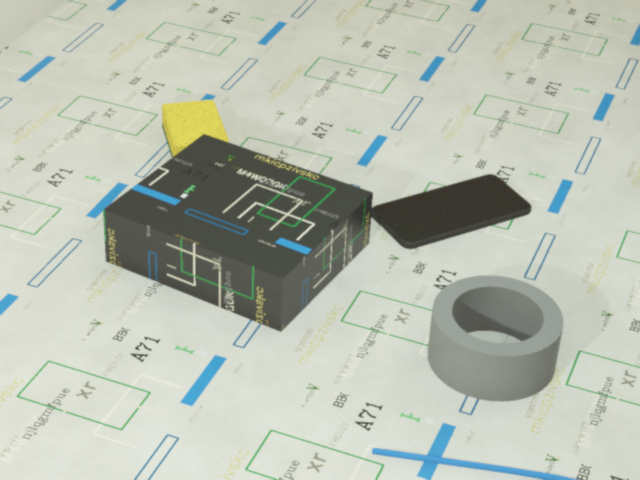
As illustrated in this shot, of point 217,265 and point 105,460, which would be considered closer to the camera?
point 105,460

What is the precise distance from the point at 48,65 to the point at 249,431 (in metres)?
0.64

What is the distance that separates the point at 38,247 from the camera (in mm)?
1284

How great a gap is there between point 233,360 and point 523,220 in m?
0.35

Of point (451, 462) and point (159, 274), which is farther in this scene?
point (159, 274)

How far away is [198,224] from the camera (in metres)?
1.22

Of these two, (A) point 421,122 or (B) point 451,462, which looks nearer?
(B) point 451,462

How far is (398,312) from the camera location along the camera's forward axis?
1227 millimetres

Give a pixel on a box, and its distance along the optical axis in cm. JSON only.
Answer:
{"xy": [238, 230], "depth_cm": 121.7}

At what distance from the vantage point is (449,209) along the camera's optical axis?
1350mm

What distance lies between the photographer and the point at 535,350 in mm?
1115

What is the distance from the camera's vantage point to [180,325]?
1199 millimetres

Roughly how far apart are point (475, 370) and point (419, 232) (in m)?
0.23

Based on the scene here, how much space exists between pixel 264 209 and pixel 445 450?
0.29 m

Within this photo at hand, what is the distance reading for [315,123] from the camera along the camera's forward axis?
1.49 m

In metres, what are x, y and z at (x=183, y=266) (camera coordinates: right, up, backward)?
(-0.119, -0.023, -1.219)

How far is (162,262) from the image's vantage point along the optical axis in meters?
1.23

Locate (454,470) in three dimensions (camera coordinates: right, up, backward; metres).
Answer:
(0.103, -0.176, -1.068)
